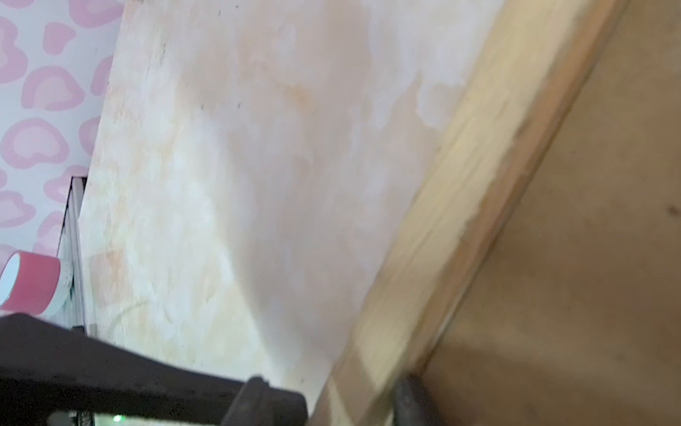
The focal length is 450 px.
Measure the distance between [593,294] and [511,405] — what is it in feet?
0.082

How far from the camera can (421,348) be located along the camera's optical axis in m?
0.096

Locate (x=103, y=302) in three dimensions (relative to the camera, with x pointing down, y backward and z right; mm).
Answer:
(71, -397, -208)

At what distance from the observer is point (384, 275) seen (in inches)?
3.83

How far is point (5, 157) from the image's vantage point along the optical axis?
537 mm

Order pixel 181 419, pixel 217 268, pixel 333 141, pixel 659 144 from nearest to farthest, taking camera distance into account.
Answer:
pixel 659 144, pixel 181 419, pixel 333 141, pixel 217 268

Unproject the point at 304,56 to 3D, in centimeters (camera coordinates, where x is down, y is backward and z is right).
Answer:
(-5.5, -16.0, -1.4)

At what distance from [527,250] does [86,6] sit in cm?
55.7

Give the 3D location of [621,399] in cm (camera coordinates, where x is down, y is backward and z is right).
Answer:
(2.6, -7.2, 4.2)

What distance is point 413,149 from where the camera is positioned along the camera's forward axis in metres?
0.118

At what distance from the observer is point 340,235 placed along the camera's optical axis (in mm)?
142

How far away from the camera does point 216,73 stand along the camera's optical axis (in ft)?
0.736

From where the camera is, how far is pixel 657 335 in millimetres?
68

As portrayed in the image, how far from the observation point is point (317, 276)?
15.1 centimetres

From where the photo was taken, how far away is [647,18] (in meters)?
0.067

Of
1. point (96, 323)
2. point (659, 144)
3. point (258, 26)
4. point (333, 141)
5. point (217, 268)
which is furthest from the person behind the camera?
point (96, 323)

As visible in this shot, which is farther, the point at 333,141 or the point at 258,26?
the point at 258,26

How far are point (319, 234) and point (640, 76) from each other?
10.1 cm

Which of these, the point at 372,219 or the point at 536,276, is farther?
the point at 372,219

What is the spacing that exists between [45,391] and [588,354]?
4.29 inches

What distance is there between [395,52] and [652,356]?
88mm

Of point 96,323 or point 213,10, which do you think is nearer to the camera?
point 213,10

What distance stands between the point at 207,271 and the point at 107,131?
0.959 feet
